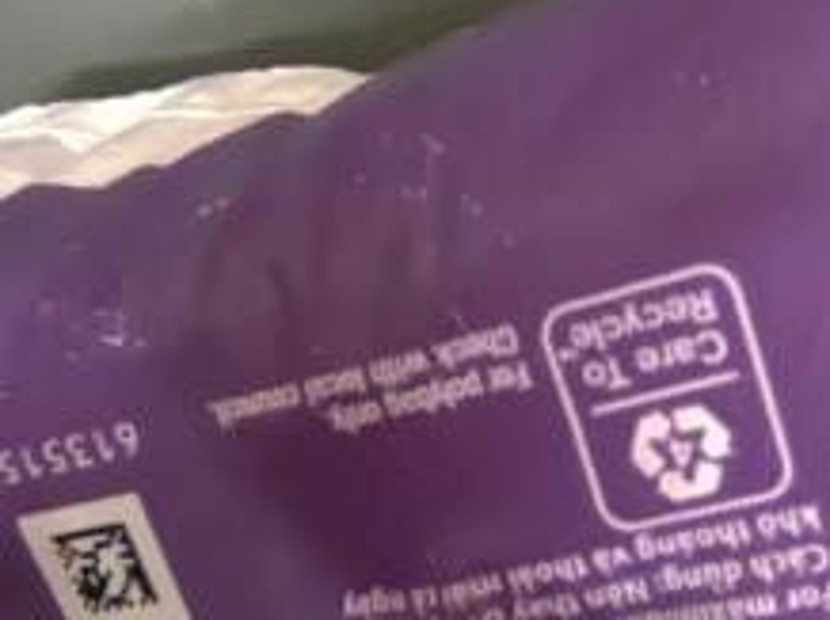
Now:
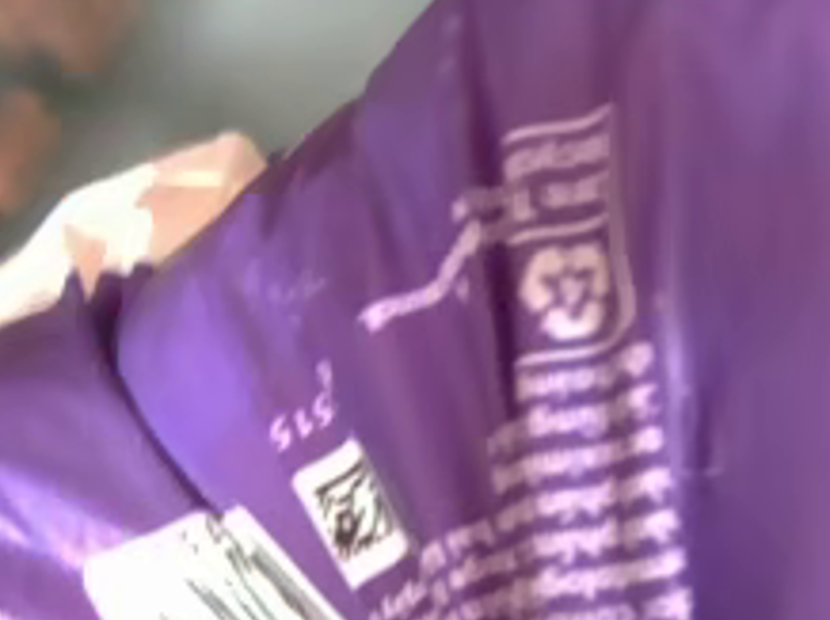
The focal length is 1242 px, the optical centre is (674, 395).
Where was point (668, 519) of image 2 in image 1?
moved
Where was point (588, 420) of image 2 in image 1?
moved
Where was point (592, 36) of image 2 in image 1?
moved
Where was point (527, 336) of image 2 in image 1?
moved
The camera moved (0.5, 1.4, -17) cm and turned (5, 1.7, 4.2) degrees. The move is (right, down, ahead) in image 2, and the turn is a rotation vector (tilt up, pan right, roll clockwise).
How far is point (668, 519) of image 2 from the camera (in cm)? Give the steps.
In image 1: it moved, so can't triangulate
Estimated depth ≈ 7.2 cm
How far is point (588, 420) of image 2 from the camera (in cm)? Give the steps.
In image 1: it moved, so can't triangulate
Estimated depth ≈ 7.2 cm
